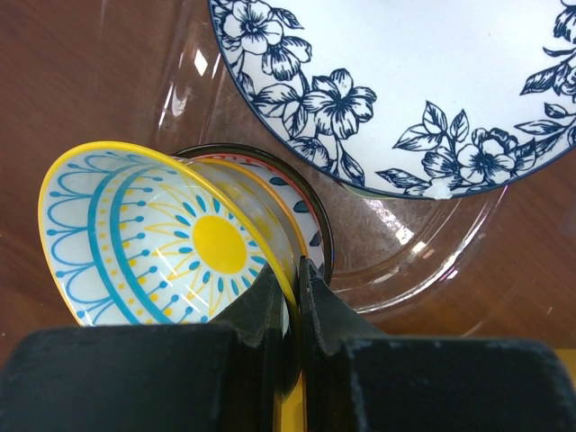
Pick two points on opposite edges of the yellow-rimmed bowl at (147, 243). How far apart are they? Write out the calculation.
Actual span ≈ 10.2 cm
Edge pixels: (41, 234), (283, 229)
Span in pixels = √((283 - 41)² + (234 - 229)²) = 242 px
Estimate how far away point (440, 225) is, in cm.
26.9
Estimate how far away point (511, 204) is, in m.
0.265
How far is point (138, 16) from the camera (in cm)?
24.8
